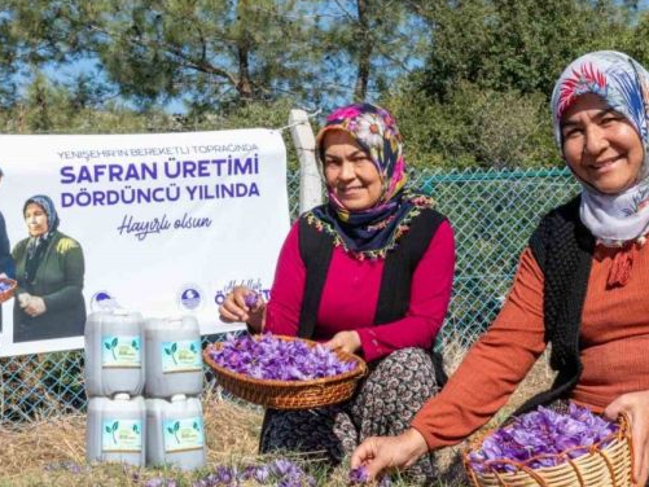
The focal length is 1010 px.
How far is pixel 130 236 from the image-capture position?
5.13m

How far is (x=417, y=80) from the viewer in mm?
14246

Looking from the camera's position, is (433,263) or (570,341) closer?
(570,341)

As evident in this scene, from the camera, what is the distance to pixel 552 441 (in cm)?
234

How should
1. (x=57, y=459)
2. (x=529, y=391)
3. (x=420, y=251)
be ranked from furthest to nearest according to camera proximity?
(x=529, y=391), (x=57, y=459), (x=420, y=251)

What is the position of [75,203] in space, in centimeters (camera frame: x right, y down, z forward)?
(-123, -20, 505)

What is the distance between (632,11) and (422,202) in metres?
16.2

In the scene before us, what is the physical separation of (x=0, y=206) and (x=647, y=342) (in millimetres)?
3328

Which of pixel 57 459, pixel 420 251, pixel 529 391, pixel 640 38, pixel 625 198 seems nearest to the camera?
pixel 625 198

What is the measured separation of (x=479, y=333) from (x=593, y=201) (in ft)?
12.9

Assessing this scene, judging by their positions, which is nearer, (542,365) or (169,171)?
(169,171)

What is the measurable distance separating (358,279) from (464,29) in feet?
35.6

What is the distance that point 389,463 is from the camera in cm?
265

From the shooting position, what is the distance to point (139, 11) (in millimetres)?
14122

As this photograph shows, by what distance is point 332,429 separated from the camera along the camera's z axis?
360 cm

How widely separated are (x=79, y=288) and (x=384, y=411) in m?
2.16

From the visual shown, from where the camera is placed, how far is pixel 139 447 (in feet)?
13.4

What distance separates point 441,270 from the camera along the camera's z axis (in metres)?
3.60

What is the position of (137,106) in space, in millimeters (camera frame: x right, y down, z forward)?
(-2745, -2013, 14998)

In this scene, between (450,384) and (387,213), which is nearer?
(450,384)

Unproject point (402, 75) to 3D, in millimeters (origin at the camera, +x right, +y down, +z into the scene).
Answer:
(1254, -2706, 16275)

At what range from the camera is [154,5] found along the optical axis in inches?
554

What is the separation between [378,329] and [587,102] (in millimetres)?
1158
